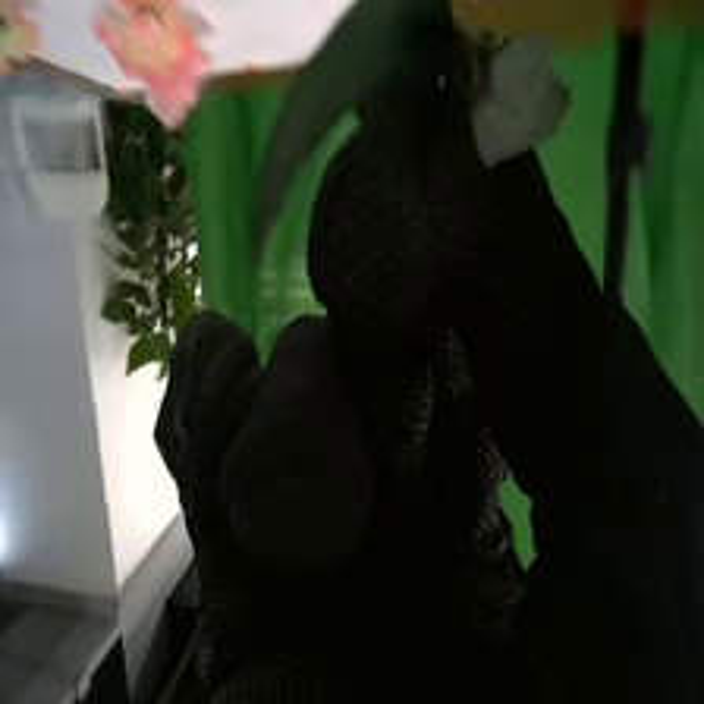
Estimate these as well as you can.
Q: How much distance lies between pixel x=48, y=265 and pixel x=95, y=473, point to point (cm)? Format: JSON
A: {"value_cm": 86.0}
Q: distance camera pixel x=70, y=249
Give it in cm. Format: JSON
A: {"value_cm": 231.1}
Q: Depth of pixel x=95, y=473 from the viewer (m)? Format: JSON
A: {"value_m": 2.554}
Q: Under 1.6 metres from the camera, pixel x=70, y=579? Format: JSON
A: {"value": false}
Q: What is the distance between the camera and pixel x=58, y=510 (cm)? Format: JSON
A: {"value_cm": 263.3}
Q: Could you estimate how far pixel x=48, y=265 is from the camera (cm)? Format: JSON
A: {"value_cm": 233.3}
